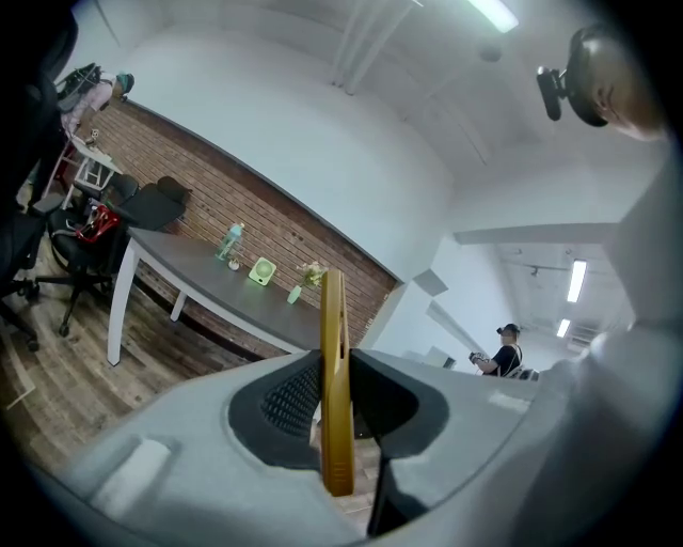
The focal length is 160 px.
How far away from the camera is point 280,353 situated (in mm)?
1373

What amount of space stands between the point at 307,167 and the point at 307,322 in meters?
1.182

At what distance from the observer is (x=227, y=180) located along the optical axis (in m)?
1.083

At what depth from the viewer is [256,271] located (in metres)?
1.002

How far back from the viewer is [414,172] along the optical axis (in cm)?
153.2

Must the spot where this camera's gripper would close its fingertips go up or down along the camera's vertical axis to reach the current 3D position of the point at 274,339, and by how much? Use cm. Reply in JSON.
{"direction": "down", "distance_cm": 20.5}

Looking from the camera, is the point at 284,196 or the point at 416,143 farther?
the point at 416,143

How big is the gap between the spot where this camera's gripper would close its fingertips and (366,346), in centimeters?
156.1

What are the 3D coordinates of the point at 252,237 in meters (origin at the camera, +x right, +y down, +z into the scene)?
(-0.713, -0.278, 1.204)

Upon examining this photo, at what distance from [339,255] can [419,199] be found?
1.093 m

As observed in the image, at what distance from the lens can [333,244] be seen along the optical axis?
4.703 feet

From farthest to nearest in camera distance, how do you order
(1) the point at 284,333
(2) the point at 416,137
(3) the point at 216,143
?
(2) the point at 416,137 → (3) the point at 216,143 → (1) the point at 284,333

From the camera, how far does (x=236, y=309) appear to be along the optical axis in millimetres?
502

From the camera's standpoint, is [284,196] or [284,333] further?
[284,196]

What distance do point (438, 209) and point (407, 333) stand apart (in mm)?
1465

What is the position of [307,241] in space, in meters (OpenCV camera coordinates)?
(-0.277, -0.257, 1.359)

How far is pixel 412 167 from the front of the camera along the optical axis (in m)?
1.518

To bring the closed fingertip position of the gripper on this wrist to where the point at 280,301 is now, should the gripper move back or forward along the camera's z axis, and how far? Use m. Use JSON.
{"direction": "forward", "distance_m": 0.822}

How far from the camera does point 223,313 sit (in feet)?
1.634

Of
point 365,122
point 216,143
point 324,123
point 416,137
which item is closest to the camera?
point 216,143

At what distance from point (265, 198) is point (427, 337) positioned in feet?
8.050

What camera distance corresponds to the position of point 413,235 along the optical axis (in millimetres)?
1561

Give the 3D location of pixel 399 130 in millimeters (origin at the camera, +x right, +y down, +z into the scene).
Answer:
(686, -1622, 1440)

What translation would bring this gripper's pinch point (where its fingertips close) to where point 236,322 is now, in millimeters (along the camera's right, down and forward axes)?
(-386, 131, 406)

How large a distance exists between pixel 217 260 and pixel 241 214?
52.0cm

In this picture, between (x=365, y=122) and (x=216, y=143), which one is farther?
(x=365, y=122)

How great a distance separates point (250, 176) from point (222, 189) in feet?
0.843
